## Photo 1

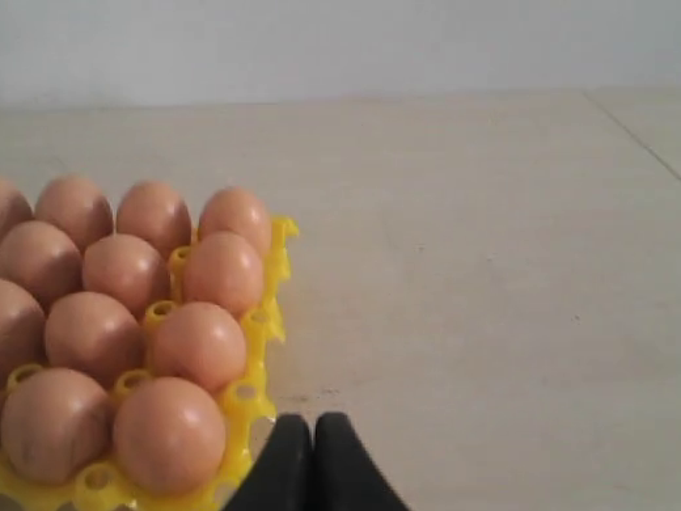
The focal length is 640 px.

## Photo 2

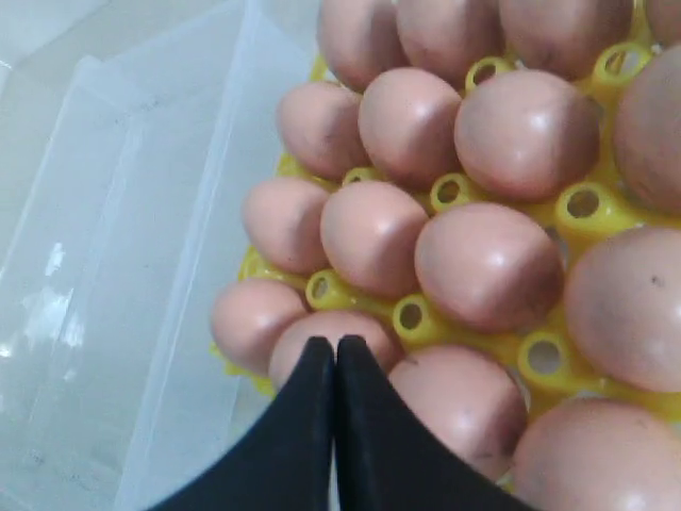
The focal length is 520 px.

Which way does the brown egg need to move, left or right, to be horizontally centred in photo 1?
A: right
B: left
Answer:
A
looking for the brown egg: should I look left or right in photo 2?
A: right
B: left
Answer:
A
